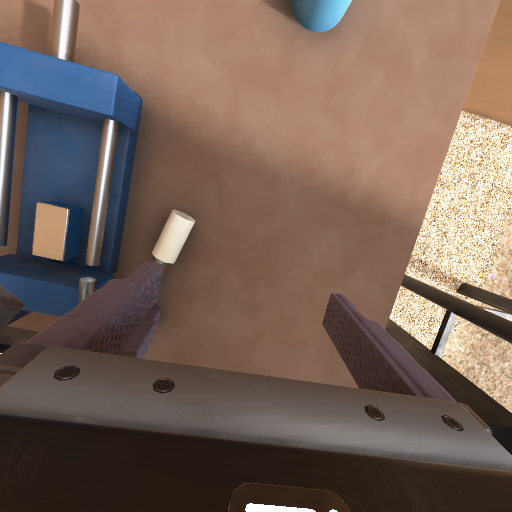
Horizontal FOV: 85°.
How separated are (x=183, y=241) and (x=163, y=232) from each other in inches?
0.85

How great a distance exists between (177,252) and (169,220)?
0.111 feet

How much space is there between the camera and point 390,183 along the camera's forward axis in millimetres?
308

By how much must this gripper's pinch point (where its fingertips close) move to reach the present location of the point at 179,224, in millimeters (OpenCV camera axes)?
(-69, -57, 91)

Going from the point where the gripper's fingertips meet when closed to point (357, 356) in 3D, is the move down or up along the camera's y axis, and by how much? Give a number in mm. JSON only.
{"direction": "down", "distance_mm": 24}

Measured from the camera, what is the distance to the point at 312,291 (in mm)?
327

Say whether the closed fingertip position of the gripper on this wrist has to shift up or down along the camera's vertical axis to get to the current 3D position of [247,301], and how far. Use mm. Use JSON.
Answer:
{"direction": "down", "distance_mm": 27}

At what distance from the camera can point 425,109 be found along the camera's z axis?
0.29 m

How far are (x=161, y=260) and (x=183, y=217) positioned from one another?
5.0cm

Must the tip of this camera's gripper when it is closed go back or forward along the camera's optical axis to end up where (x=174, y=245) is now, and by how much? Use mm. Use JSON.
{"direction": "forward", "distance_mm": 97}

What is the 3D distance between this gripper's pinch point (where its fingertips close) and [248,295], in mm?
140

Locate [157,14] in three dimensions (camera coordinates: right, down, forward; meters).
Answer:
(-0.092, -0.227, 0.260)

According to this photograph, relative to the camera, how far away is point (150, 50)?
26.6cm

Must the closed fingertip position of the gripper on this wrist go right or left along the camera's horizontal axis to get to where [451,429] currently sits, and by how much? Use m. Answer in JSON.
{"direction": "right", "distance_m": 0.054}

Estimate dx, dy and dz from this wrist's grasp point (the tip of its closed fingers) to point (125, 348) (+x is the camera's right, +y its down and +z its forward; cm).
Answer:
(-9.9, 4.9, 4.1)

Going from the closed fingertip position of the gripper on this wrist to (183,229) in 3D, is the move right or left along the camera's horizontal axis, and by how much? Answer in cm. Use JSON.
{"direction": "left", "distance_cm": 6.6}

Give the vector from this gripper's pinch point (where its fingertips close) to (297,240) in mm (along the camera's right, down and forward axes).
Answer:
(54, -44, 130)

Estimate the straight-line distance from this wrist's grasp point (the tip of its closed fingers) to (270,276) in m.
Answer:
0.14

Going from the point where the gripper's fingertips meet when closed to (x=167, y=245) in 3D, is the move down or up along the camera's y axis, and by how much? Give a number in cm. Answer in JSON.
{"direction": "up", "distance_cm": 3.7}

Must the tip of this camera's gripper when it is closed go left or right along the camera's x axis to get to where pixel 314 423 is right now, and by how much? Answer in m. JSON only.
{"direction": "right", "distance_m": 0.019}
